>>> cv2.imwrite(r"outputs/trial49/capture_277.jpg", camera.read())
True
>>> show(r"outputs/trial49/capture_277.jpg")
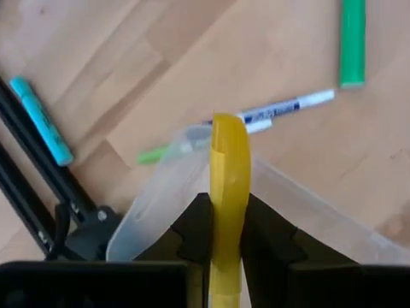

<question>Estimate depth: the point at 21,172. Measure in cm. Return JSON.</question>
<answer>{"estimate_cm": 32.1}</answer>
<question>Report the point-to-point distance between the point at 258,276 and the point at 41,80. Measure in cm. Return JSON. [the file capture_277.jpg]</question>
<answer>{"estimate_cm": 34.2}</answer>
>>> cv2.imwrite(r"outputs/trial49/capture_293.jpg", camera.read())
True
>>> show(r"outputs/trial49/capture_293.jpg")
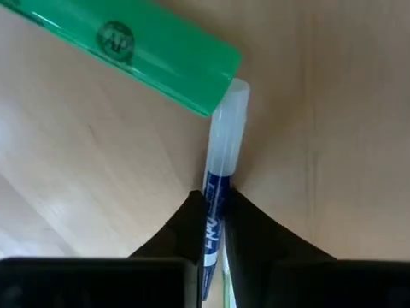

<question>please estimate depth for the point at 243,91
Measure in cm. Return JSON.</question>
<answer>{"estimate_cm": 8.5}</answer>
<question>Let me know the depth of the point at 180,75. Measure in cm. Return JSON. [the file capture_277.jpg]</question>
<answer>{"estimate_cm": 28.3}</answer>
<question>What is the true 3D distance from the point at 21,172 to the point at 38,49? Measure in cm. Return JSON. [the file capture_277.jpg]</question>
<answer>{"estimate_cm": 14.9}</answer>
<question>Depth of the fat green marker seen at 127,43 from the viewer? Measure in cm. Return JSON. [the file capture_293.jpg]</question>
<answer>{"estimate_cm": 7.4}</answer>
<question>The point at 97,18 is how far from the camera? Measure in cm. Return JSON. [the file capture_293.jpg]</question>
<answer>{"estimate_cm": 7.1}</answer>
